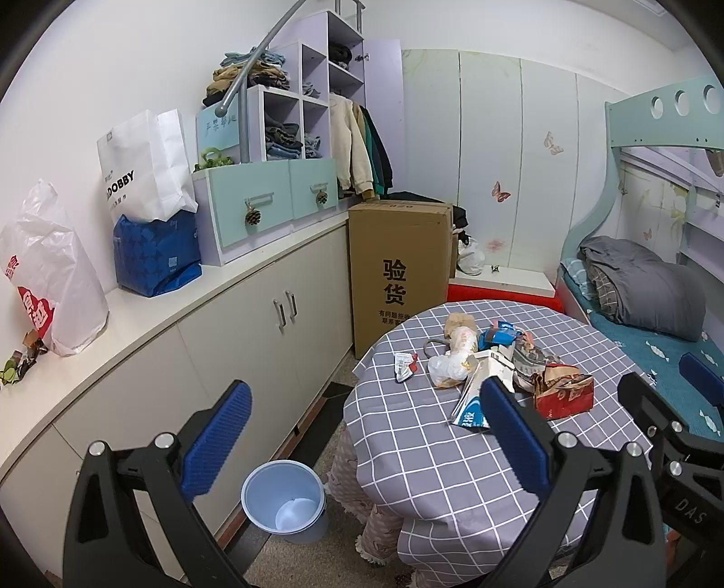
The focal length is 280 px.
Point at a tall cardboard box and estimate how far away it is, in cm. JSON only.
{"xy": [398, 241], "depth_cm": 117.8}
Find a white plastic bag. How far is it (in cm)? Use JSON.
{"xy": [157, 187], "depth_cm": 50.0}
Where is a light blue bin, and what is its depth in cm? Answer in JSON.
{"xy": [283, 495], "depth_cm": 76.3}
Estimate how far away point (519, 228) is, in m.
1.575
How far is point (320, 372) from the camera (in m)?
1.239
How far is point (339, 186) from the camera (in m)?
1.335
